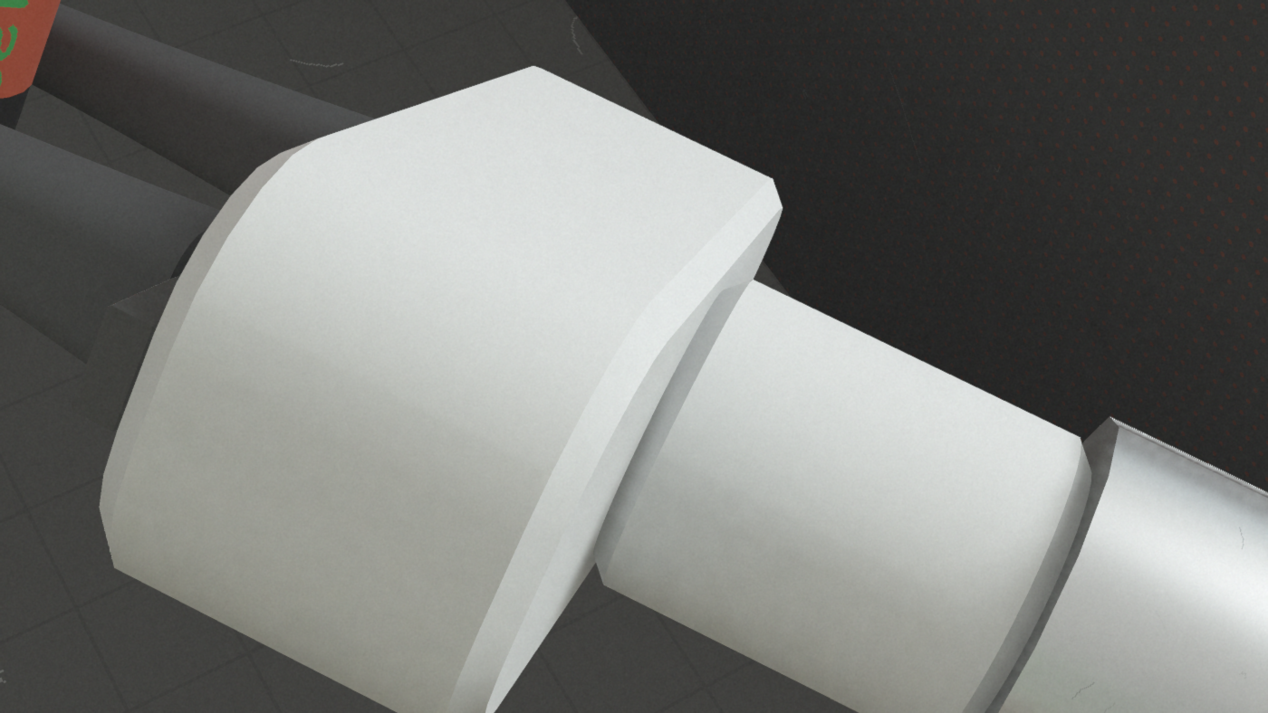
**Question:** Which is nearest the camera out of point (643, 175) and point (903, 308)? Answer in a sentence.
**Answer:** Point (643, 175) is closer.

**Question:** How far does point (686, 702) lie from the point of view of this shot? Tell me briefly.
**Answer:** Looks like 63.2 cm.

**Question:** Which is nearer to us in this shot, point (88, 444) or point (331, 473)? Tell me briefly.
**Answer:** point (331, 473)

